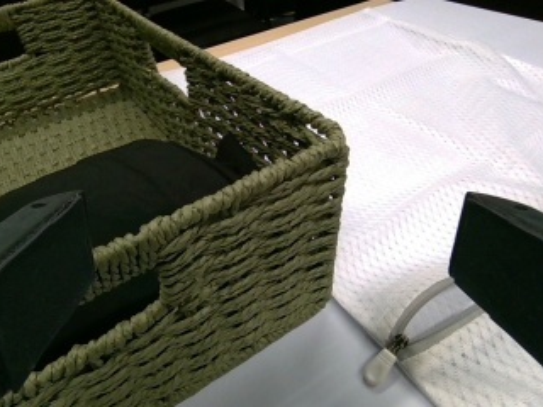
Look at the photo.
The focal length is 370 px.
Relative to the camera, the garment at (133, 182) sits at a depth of 18.8 centimeters.
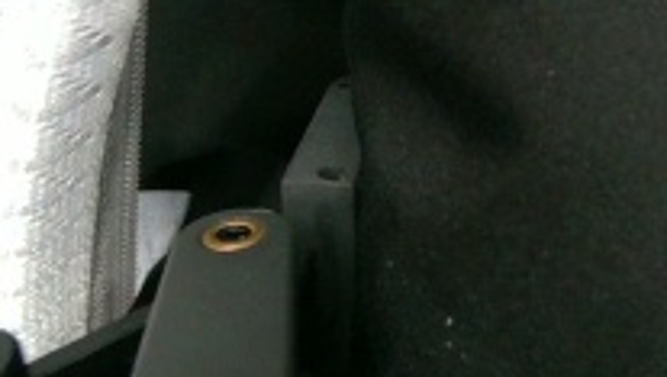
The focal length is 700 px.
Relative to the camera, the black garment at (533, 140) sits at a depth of 6.7 centimeters.
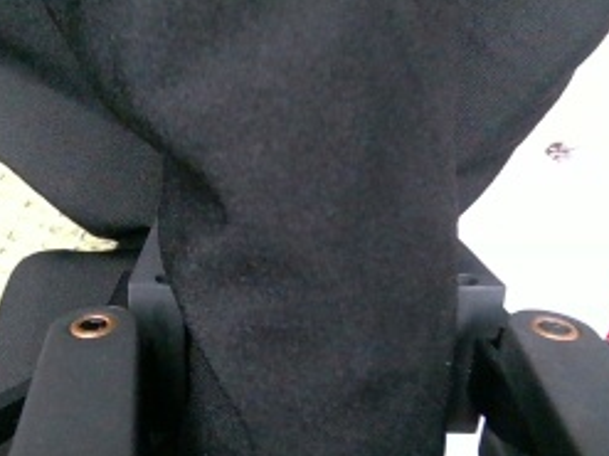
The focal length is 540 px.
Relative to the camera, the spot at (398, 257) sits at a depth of 7.1 centimeters.
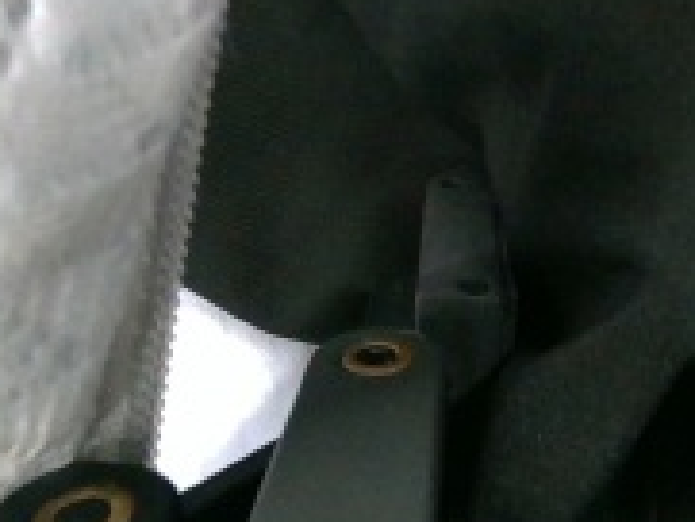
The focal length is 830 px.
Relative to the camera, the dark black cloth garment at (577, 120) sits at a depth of 7.7 centimeters.
